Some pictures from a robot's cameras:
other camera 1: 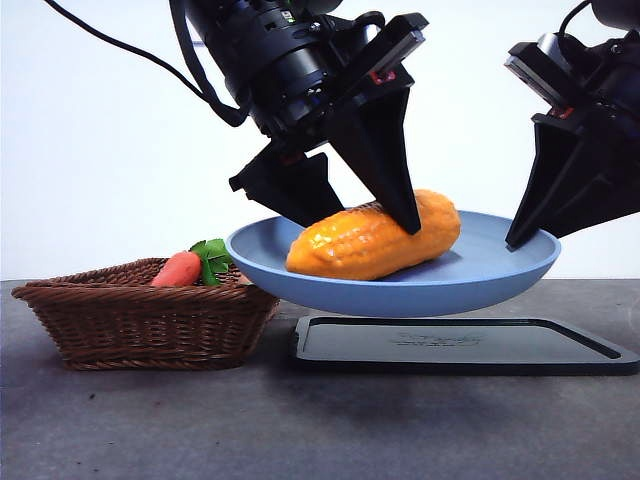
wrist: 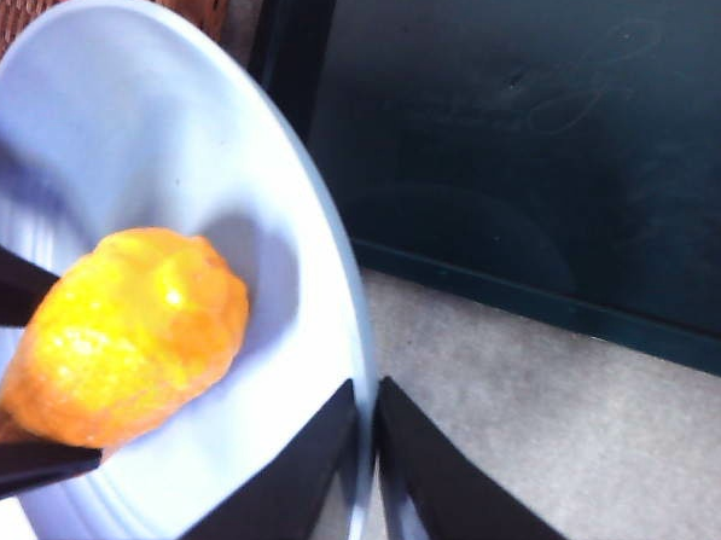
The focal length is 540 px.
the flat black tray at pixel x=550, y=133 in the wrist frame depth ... 19 centimetres
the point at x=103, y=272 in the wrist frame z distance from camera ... 14 centimetres
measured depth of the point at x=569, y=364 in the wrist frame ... 19 centimetres
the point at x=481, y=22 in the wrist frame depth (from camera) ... 21 centimetres
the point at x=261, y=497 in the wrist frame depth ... 7 centimetres
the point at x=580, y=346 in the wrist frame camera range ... 19 centimetres
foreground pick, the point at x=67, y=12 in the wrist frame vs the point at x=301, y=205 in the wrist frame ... The point at x=301, y=205 in the wrist frame
